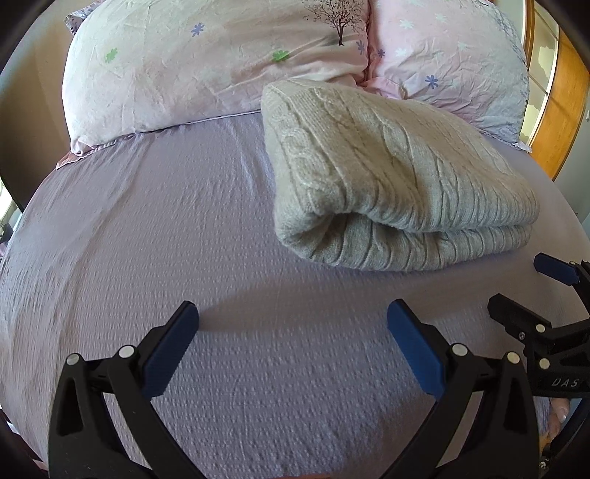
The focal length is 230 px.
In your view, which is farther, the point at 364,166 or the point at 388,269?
the point at 388,269

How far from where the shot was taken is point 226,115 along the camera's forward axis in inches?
10.41

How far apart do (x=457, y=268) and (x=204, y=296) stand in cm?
16.3

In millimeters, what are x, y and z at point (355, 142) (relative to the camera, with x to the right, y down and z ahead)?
(28, -45, 93)

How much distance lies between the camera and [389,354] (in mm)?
99

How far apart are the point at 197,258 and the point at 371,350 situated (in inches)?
4.49

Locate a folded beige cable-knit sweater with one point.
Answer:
(398,184)

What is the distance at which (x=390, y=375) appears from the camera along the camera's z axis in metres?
0.092

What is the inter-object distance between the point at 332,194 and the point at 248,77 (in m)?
0.251

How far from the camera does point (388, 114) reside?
108 mm

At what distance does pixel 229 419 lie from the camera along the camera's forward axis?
0.264 feet

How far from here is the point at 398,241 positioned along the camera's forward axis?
116mm

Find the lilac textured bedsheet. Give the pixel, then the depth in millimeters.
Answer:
(184, 228), 147 millimeters

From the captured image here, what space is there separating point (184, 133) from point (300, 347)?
0.913 feet

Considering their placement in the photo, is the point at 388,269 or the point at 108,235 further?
the point at 108,235

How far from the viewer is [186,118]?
253mm

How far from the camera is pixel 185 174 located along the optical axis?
185mm

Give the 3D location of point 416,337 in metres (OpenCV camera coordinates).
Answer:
(0.050, 0.039, 0.078)

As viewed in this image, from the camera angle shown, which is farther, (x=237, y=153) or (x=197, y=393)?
(x=237, y=153)
